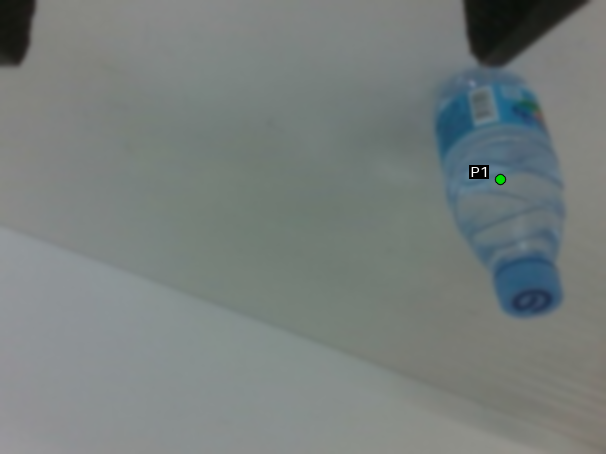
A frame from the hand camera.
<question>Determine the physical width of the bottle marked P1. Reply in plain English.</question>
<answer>Roughly 6.2 centimetres.</answer>
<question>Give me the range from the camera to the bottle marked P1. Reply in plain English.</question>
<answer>39.7 centimetres or so.</answer>
